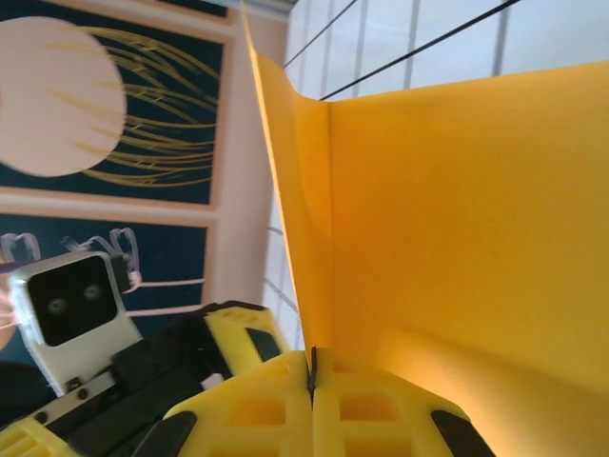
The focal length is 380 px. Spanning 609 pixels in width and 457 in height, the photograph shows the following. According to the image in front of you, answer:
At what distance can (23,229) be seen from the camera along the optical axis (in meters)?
0.630

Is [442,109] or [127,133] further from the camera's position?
[127,133]

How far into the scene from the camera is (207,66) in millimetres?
695

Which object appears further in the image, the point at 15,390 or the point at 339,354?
the point at 15,390

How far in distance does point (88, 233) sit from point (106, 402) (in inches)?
21.05

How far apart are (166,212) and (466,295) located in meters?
0.679

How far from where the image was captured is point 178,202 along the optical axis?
705 millimetres

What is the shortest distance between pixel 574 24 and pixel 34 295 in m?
0.310

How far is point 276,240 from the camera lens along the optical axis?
0.684m

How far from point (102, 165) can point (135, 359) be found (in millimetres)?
543

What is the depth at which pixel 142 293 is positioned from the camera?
2.312 feet

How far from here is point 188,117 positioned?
694 mm

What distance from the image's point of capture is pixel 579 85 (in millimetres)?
75

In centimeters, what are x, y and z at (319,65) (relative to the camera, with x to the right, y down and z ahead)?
(2.2, -23.9, 53.5)

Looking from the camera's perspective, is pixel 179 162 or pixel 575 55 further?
pixel 179 162

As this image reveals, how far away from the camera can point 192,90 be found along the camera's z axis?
27.25 inches

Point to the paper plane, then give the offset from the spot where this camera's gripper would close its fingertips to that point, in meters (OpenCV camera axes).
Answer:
(457,209), offset (0.035, -0.040, -0.001)

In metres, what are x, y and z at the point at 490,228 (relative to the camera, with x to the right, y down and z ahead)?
(0.043, -0.001, 0.087)
